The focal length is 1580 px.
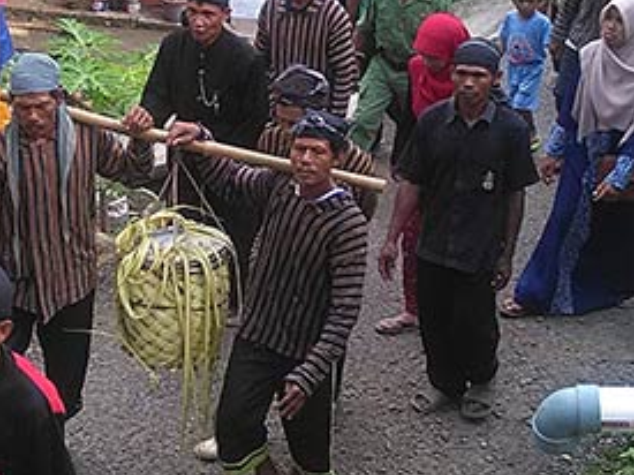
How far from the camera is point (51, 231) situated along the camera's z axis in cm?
538

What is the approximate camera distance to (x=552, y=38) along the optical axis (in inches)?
317

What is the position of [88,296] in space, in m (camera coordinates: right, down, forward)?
(-0.82, 0.21, 5.61)

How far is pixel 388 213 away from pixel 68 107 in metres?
3.36

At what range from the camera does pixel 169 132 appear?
5.43 metres

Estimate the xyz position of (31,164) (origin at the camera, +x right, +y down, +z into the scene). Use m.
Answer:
(-0.97, -0.24, 5.29)

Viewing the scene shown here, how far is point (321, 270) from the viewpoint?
5196 millimetres

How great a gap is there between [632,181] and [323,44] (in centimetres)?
145

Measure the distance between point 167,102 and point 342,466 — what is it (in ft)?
5.40

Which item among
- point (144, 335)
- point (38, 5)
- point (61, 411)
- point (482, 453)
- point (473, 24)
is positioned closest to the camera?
point (61, 411)

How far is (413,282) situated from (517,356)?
55 cm

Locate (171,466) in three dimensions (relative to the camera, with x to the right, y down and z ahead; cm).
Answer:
(-55, 87, 602)

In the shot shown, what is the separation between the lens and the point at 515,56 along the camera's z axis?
7.87 m

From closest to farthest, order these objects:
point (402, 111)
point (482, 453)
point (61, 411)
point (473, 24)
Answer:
point (61, 411) < point (482, 453) < point (402, 111) < point (473, 24)

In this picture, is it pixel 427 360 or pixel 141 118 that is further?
pixel 427 360

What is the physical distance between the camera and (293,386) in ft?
16.8

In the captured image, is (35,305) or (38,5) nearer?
(35,305)

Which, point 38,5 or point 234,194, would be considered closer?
point 234,194

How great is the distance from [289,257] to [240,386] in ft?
1.59

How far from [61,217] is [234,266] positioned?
62 centimetres

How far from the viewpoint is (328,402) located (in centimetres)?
554

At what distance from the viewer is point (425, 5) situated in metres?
7.39

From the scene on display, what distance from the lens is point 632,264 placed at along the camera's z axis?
7218 millimetres
